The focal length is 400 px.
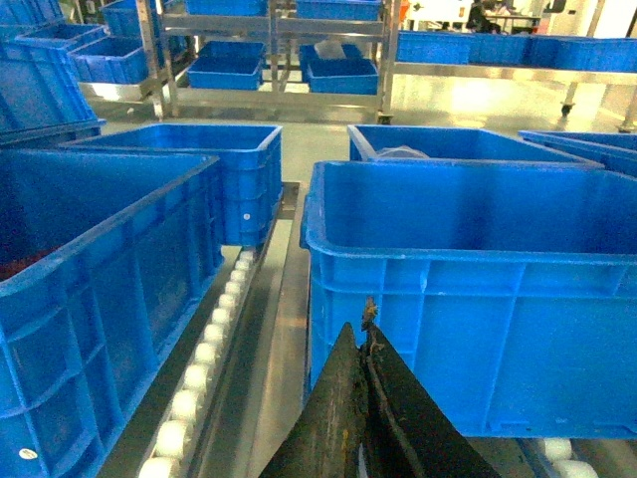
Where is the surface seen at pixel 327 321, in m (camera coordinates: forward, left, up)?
(0.283, 0.000, -0.052)

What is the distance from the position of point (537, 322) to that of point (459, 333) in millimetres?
56

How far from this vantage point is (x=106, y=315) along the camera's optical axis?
29.8 centimetres

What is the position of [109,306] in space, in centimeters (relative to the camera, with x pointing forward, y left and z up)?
(30.4, 16.7, -4.5)

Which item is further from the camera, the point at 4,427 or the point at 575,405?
the point at 575,405

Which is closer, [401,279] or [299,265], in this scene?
[401,279]

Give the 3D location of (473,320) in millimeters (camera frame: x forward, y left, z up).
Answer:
(280, -101, -51)

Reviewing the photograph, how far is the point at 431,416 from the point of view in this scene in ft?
0.24

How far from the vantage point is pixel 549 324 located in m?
0.28

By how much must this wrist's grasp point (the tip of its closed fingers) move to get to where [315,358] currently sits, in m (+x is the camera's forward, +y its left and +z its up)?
(0.216, 0.019, -0.066)

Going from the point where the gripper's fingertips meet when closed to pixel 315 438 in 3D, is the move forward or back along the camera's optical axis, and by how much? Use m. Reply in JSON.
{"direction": "back", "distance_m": 0.033}

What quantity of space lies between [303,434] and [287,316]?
0.42m

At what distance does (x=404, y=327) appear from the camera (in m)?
0.28

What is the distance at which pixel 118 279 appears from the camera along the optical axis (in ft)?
1.03

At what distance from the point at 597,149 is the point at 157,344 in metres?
0.80

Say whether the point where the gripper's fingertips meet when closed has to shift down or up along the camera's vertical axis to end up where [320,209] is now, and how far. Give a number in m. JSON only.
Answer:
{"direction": "up", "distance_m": 0.055}

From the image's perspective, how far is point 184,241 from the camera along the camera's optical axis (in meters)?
0.47

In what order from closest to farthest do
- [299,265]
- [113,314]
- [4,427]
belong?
1. [4,427]
2. [113,314]
3. [299,265]

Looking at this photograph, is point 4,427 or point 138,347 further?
point 138,347

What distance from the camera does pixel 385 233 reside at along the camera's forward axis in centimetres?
59.9

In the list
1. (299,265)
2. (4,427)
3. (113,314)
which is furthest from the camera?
(299,265)

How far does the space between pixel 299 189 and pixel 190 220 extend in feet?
1.90

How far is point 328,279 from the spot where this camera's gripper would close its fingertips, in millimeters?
171

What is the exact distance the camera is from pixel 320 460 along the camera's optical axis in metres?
0.06

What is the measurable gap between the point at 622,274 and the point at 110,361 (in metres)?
0.37

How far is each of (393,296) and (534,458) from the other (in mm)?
208

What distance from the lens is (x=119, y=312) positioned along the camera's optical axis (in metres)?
0.32
